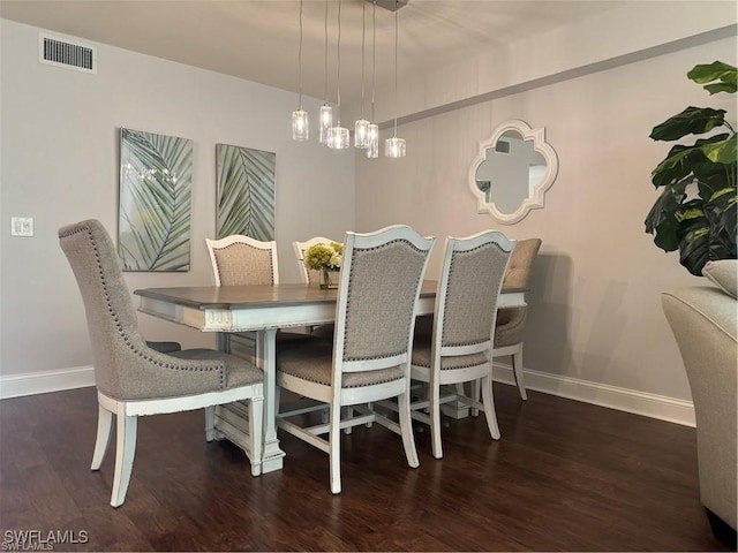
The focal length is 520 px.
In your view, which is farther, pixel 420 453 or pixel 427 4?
pixel 427 4

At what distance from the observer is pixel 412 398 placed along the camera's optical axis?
3.34 meters

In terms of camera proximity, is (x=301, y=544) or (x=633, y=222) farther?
(x=633, y=222)

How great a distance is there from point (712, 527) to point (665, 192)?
5.07 ft

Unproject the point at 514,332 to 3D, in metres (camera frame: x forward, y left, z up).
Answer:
(3.37, -0.95, -0.36)

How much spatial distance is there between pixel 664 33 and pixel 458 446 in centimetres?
259

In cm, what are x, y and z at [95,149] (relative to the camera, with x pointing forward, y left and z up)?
(376, 199, 92)

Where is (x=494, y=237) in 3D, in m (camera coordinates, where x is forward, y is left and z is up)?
(2.47, -0.60, 0.18)

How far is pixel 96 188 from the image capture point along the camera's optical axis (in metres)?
3.77

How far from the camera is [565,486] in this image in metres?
2.12

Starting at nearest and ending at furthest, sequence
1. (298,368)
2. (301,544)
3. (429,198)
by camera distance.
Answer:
(301,544)
(298,368)
(429,198)

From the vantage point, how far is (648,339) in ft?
10.5

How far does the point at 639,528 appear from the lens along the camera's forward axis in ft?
5.91

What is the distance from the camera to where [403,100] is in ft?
15.0

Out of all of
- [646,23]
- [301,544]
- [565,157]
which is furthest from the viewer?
[565,157]

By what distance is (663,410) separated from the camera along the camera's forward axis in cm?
312

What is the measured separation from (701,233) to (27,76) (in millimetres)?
4173

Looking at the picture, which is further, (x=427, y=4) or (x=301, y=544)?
(x=427, y=4)

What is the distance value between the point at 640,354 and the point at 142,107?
155 inches

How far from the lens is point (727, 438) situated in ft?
5.21

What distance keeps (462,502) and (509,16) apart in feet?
9.44

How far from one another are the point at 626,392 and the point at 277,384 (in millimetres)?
2267

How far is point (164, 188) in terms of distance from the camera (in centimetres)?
404
